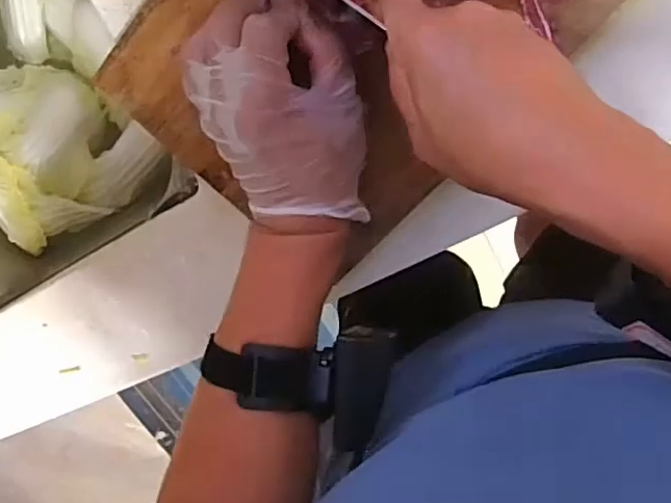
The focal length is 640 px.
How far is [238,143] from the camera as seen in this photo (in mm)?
335

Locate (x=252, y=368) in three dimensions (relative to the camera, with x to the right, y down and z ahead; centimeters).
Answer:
(-4.5, 6.3, 34.1)

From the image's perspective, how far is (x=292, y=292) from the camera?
0.348m

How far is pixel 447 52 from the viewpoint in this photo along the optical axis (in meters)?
0.264

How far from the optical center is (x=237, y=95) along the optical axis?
32.3cm

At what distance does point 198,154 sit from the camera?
409mm

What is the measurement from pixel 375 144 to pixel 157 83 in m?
0.144

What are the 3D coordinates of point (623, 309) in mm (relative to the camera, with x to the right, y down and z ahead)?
(143, 30, 297)

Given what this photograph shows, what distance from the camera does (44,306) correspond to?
50.7cm

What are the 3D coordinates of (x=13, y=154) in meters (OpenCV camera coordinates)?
(-0.303, -0.088, 0.545)

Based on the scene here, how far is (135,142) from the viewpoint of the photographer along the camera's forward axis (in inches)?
20.65

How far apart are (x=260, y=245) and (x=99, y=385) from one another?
0.874ft

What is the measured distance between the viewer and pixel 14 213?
557mm

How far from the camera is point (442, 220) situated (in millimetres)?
414
